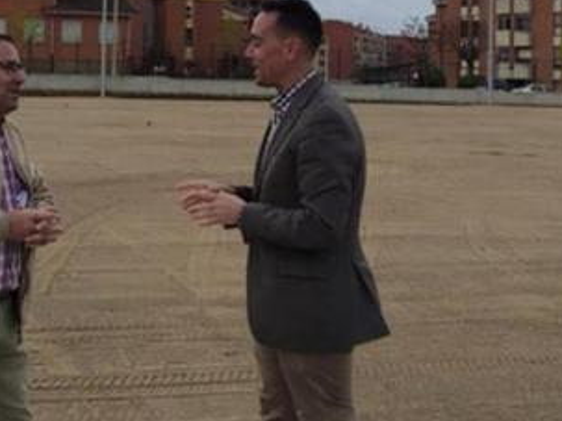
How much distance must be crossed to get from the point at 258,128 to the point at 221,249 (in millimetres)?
21429

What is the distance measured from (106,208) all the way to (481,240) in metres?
4.65

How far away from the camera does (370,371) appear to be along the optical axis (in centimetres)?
755

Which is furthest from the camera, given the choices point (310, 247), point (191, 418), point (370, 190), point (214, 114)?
point (214, 114)

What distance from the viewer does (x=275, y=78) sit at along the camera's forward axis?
398 cm

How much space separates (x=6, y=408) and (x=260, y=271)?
1.06 m

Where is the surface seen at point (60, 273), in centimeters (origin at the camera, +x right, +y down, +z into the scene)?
(-190, 54, 1053)

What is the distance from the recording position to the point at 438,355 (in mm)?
8102

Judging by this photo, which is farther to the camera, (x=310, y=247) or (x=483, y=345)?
(x=483, y=345)

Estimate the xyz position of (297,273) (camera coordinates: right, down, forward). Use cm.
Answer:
(5, 20, 390)

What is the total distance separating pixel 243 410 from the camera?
6699 millimetres

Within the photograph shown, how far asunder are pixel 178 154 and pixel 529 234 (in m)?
11.1

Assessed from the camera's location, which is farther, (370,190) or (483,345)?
(370,190)

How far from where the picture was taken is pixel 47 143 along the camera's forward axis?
82.4 feet

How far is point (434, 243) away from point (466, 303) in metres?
3.08

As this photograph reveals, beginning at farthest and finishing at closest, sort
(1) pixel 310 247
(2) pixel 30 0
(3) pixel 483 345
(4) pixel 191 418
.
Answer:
(2) pixel 30 0 → (3) pixel 483 345 → (4) pixel 191 418 → (1) pixel 310 247

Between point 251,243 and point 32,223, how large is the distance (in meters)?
0.72

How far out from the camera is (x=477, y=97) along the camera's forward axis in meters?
70.8

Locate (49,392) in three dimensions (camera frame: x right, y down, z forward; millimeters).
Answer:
(-1307, 1020, 6923)

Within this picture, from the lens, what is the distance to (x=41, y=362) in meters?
7.56

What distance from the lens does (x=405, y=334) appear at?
8.67m

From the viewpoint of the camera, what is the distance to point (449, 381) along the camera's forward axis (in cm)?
744
